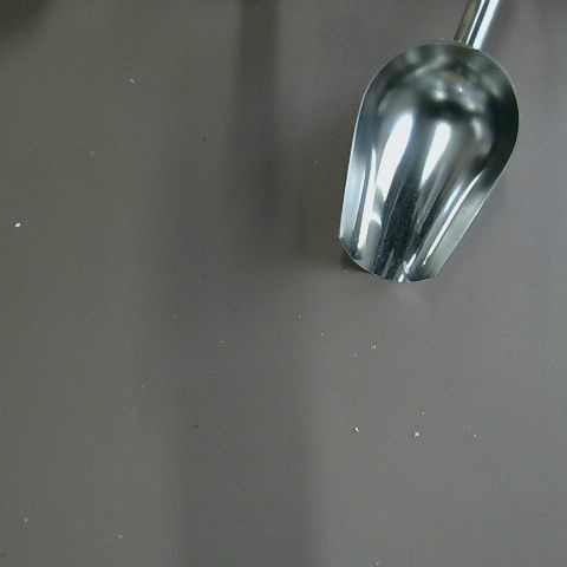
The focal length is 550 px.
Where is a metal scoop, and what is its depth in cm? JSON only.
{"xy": [437, 118], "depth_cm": 33.7}
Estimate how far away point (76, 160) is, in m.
0.37
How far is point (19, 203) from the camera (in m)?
0.37
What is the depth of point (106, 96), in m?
0.38
